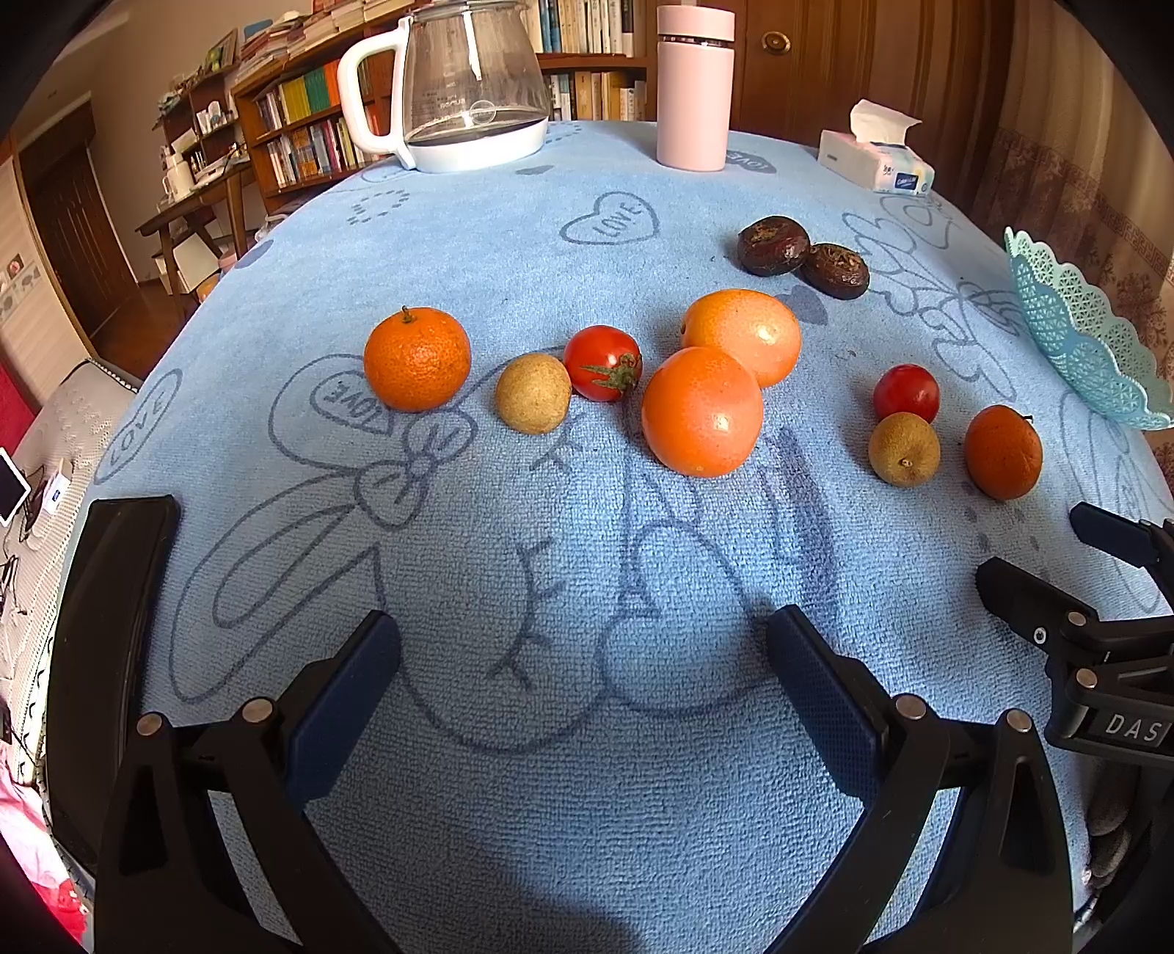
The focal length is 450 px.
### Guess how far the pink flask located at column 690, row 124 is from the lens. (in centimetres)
28.3cm.

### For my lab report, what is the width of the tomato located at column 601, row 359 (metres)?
0.025m.

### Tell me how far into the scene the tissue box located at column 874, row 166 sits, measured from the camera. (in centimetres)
30.7cm.

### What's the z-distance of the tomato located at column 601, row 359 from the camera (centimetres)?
14.3cm.

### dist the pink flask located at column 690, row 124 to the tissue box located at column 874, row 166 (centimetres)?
21.5cm.

